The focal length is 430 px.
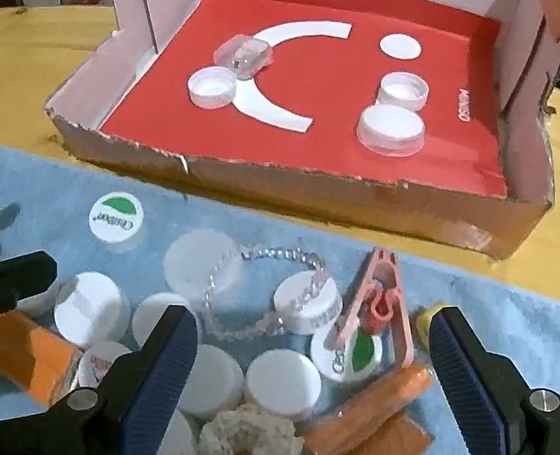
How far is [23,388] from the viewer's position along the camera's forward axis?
0.167 m

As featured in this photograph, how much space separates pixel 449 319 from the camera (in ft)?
0.317

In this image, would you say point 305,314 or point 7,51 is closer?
point 305,314

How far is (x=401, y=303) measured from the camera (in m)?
0.175

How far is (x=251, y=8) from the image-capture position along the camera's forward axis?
0.323m

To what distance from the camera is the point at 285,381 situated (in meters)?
0.167

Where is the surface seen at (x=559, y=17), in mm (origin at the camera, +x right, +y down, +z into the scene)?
(138, -104, 162)

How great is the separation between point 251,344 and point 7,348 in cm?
12.2

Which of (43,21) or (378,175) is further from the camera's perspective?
(43,21)

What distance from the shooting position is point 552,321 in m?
0.180

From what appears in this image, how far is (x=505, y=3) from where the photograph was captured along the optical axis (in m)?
0.257

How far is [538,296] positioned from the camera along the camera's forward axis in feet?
0.622

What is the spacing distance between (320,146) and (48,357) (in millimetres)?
182

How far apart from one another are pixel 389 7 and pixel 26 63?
0.329 meters

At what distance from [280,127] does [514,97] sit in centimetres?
15.2

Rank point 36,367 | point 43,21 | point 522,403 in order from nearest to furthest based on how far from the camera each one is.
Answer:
point 522,403, point 36,367, point 43,21

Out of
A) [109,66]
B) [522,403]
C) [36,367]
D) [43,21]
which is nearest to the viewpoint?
[522,403]

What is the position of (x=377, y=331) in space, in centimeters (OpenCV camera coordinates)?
(4.0, 4.4, 17.2)

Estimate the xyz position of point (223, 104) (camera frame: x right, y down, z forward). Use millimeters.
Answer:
(-36, -77, 261)

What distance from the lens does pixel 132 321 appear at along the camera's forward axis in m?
0.185

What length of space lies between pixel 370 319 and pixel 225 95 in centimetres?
16.4

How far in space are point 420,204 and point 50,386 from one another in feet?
0.611

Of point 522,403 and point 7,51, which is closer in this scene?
point 522,403
